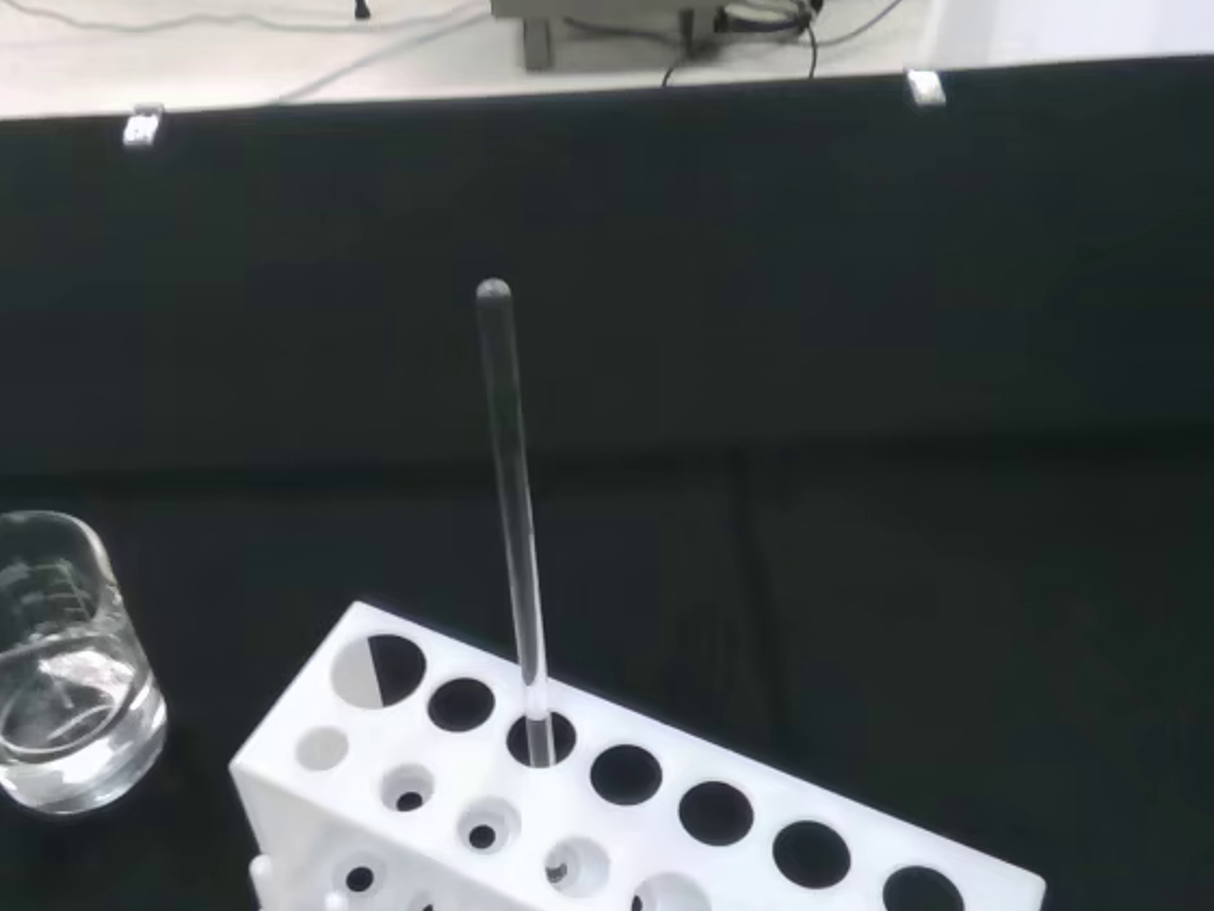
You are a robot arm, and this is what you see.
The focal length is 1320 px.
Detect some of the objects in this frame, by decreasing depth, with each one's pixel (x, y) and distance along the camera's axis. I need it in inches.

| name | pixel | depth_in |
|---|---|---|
| silver metal clip | [141, 128] | 33.8 |
| glass stirring rod | [494, 299] | 12.2 |

